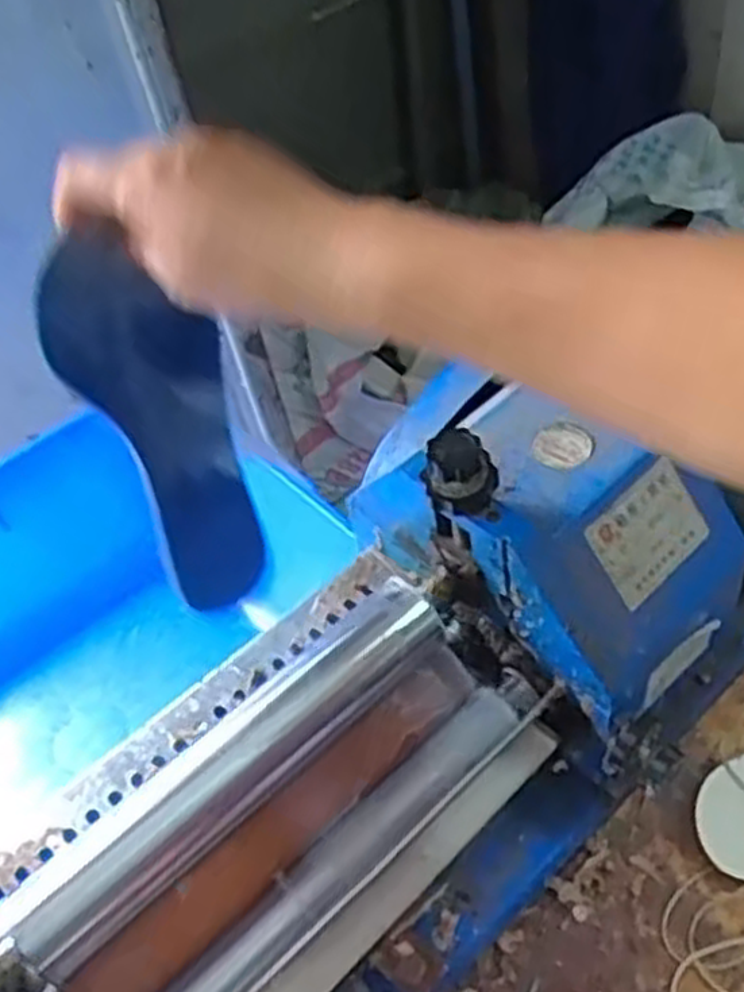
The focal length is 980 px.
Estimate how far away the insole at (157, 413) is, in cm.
49.1
